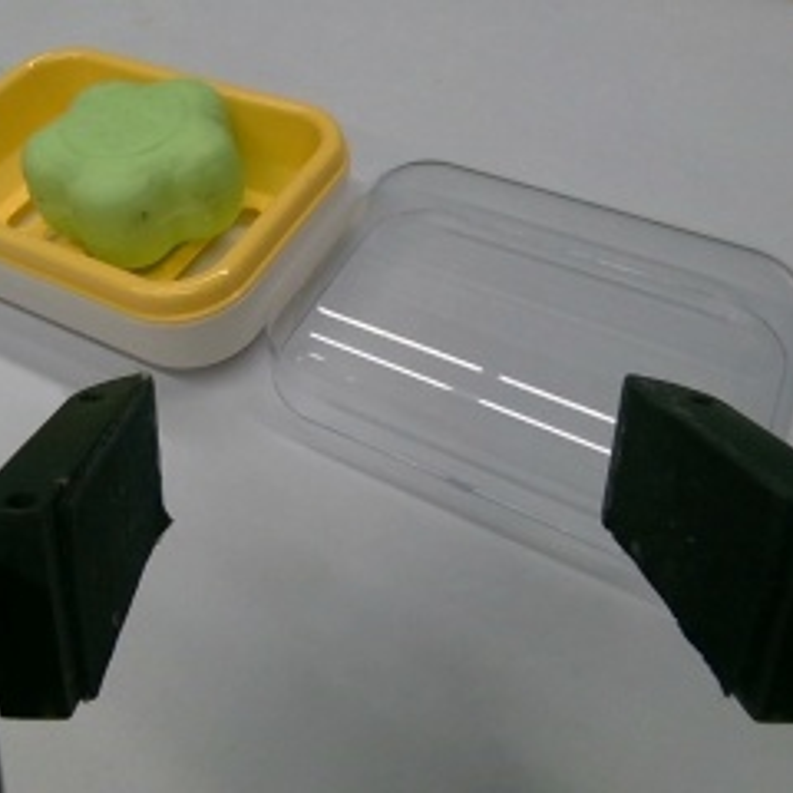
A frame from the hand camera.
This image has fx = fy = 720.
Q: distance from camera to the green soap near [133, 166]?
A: ~197 mm.
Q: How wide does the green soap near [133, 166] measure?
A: ~63 mm.
